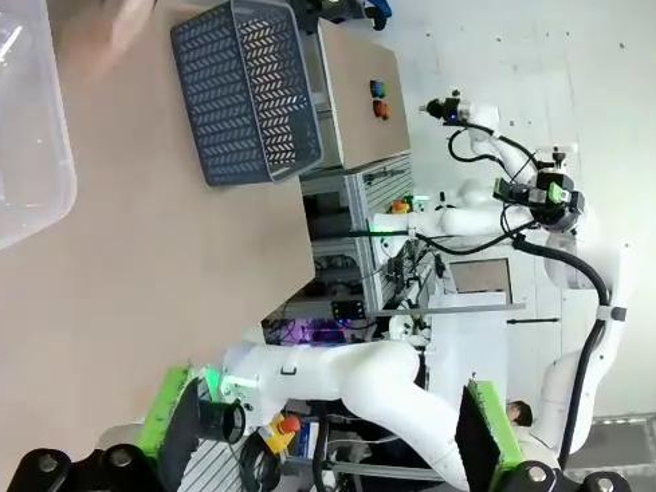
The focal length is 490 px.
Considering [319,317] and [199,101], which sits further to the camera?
[319,317]

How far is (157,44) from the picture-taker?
27.25 inches

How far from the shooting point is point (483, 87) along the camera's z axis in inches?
124.08

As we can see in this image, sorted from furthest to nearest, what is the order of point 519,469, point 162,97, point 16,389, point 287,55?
point 287,55 → point 162,97 → point 16,389 → point 519,469

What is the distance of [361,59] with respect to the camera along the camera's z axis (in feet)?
7.44

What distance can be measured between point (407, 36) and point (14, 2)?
321.5 cm

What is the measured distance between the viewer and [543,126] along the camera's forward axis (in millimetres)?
3055

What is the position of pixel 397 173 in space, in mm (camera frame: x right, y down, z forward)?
(375, -388, 2575)

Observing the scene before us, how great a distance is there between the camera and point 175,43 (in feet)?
2.35

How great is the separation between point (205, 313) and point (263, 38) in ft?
1.70

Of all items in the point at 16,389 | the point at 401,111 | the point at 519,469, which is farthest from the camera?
the point at 401,111

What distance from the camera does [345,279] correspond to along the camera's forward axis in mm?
2663

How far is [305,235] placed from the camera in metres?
1.11

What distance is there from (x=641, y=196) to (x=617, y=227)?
28.5 centimetres

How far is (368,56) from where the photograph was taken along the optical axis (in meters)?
2.39

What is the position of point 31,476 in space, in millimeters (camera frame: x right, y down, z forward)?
(-62, 48, 81)

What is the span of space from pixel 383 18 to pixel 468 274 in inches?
74.75

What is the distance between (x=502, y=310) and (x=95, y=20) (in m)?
2.01

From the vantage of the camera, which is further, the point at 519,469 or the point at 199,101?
the point at 199,101

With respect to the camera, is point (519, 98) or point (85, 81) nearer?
point (85, 81)

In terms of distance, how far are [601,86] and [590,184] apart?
680mm

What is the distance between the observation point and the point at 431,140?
133.17 inches

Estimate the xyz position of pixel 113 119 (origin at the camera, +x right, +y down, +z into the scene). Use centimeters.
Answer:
(-29.1, -17.5, 60.6)
